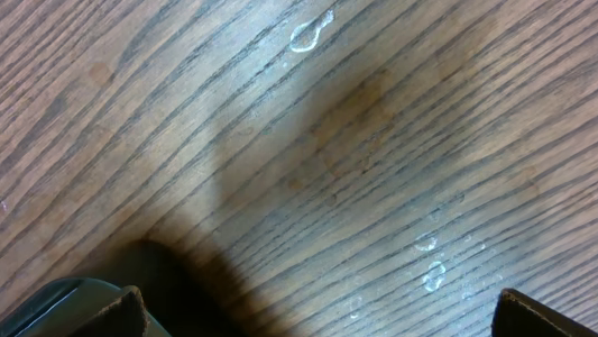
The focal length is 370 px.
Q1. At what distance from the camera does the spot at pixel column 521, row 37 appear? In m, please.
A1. The distance from the camera to the spot at pixel column 521, row 37 is 0.140 m.

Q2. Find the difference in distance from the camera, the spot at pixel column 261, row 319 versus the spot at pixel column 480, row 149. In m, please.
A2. Along the optical axis, the spot at pixel column 261, row 319 is offset behind the spot at pixel column 480, row 149 by 0.032 m.

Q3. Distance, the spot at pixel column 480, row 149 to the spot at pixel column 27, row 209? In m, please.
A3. The distance of the spot at pixel column 480, row 149 from the spot at pixel column 27, row 209 is about 0.211 m.

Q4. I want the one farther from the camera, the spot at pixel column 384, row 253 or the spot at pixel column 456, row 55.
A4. Looking at the spot at pixel column 384, row 253 and the spot at pixel column 456, row 55, the one further back is the spot at pixel column 384, row 253.

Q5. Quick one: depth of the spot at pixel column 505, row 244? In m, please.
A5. The range from the camera to the spot at pixel column 505, row 244 is 0.163 m.

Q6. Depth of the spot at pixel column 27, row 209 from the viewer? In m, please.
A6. The spot at pixel column 27, row 209 sits 0.179 m from the camera.

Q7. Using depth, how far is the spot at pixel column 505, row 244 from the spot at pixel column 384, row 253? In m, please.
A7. The real-world distance between the spot at pixel column 505, row 244 and the spot at pixel column 384, row 253 is approximately 0.056 m.

